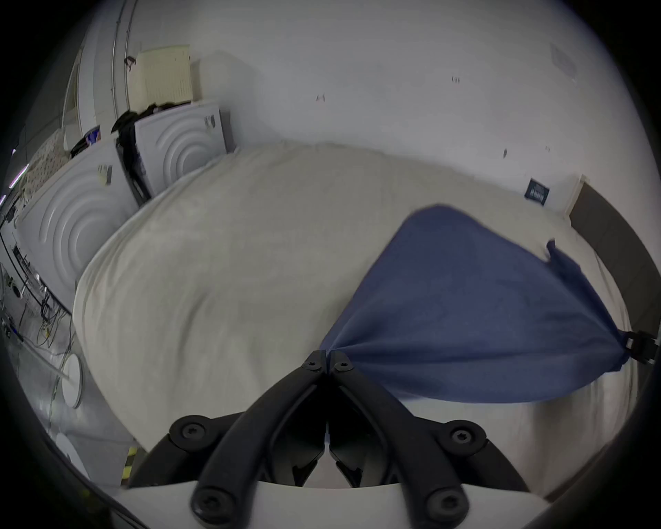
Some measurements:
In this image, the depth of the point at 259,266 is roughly 281 mm.
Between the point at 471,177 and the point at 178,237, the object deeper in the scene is the point at 471,177.
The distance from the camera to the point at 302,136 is 945 mm.
